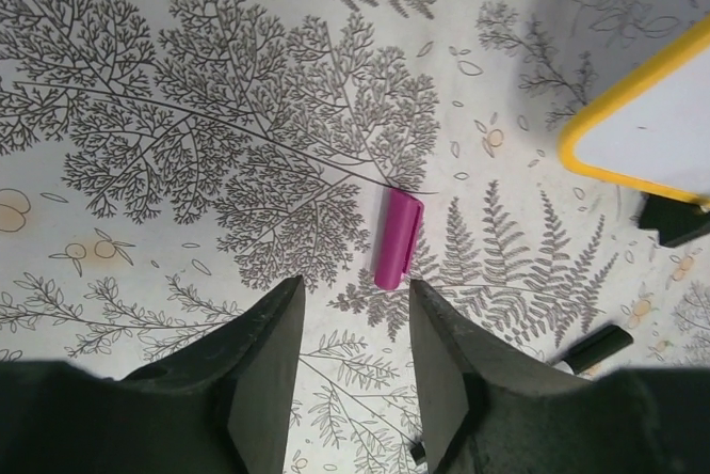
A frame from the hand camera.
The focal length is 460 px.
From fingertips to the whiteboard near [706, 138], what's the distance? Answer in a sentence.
The gap from the gripper tips to the whiteboard near [706, 138] is around 143 mm.

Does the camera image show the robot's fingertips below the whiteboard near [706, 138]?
Yes.

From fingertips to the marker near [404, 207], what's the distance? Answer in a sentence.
The gap from the gripper tips to the marker near [404, 207] is around 50 mm.

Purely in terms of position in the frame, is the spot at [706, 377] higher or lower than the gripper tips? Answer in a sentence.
The spot at [706, 377] is lower in the frame.

